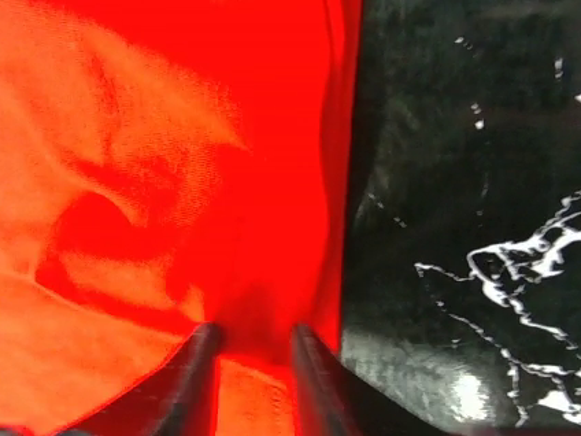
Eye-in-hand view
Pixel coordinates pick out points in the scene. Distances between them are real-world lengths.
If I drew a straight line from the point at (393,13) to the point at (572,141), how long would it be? Somewhere around 49 millimeters.
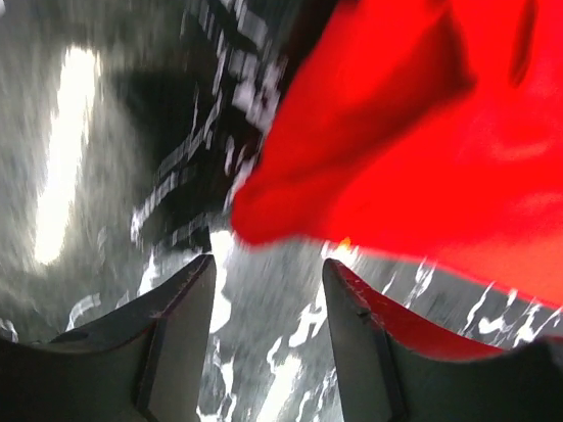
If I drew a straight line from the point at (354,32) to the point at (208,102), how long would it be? Somewhere around 52 millimeters.
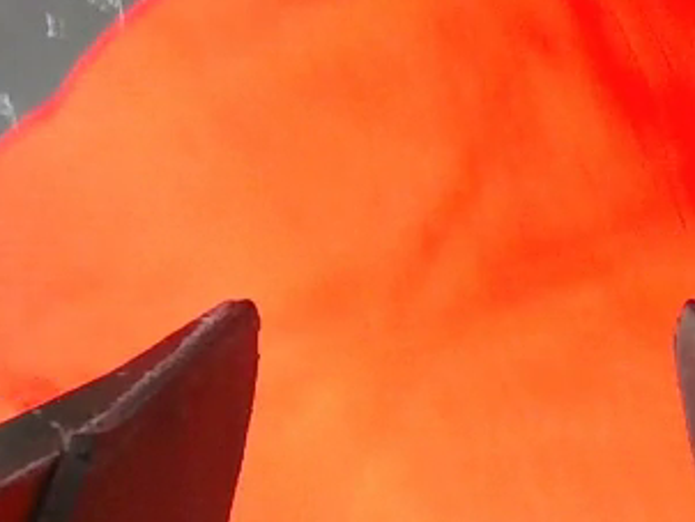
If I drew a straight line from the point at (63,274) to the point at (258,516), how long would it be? Somewhere around 125 millimeters.
